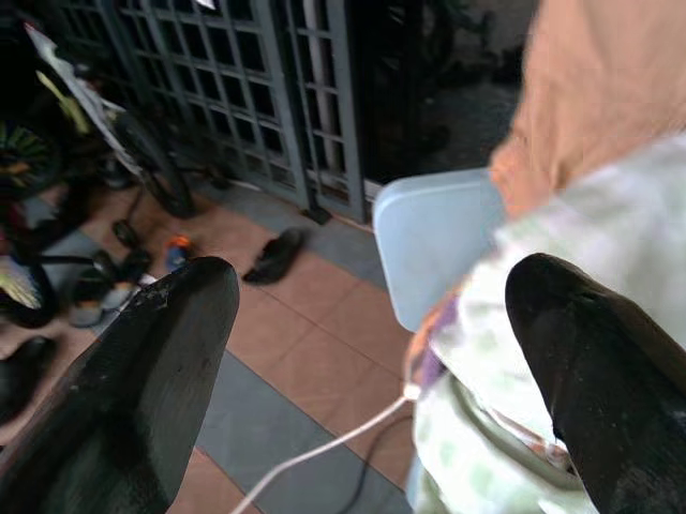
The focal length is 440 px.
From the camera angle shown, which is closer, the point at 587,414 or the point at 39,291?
the point at 587,414

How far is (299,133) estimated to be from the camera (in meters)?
1.183

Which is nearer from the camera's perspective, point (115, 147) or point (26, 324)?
point (26, 324)

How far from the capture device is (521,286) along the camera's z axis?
0.320ft

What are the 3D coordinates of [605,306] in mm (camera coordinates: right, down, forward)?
(44, 9, 74)

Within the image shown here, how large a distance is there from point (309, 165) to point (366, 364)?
617 mm

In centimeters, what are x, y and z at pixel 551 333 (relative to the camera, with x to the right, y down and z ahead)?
(3.9, 1.5, 8.2)

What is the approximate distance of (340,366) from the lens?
38.55 inches

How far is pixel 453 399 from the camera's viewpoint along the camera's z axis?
10.10 inches

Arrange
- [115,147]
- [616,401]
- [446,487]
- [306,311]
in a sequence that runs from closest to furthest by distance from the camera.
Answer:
1. [616,401]
2. [446,487]
3. [306,311]
4. [115,147]

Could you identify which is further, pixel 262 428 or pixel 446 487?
pixel 262 428

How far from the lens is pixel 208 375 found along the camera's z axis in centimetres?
8.6

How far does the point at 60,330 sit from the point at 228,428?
1.939 ft

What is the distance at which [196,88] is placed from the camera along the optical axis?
138.0 centimetres

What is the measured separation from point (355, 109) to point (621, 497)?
1.058m

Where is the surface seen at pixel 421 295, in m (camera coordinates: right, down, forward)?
(0.078, 0.040, 0.457)

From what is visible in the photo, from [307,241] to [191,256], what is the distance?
13.70 inches

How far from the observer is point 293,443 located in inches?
34.62

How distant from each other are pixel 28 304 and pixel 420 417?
3.919 feet

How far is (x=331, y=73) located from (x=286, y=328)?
64.0 cm

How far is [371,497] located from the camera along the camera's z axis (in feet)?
2.644

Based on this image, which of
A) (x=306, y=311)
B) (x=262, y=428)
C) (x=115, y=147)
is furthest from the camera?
(x=115, y=147)

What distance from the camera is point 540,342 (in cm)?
8.6
